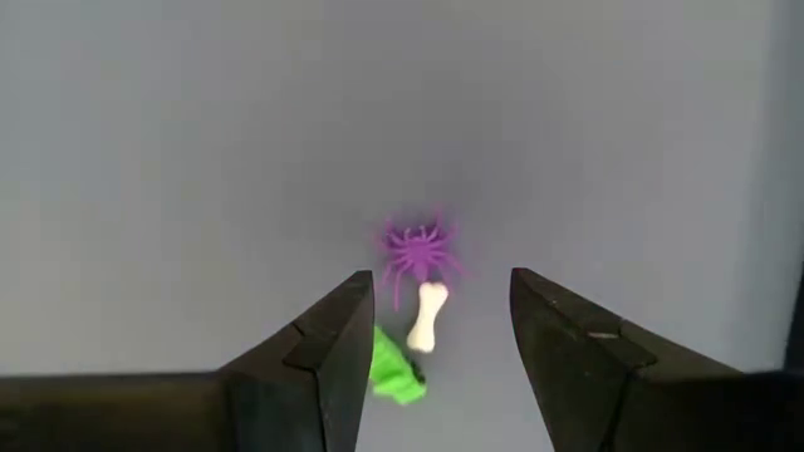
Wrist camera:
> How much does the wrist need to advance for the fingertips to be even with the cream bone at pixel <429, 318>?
Approximately 19 millimetres.
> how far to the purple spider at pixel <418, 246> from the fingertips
Approximately 21 millimetres.
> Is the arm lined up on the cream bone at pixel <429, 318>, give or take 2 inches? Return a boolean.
True
